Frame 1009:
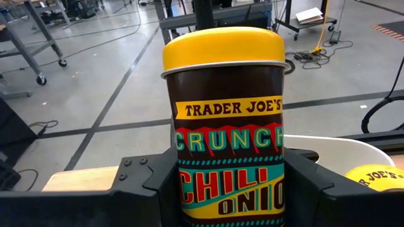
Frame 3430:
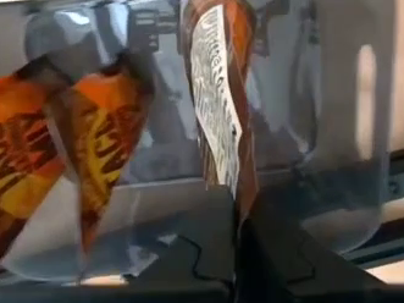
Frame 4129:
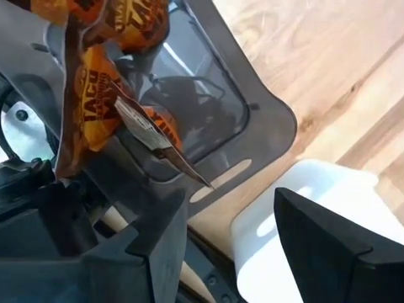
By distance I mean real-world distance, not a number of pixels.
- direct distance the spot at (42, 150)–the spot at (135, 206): 0.1 m.
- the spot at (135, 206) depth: 0.3 m.
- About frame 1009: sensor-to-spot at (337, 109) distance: 1.5 m.
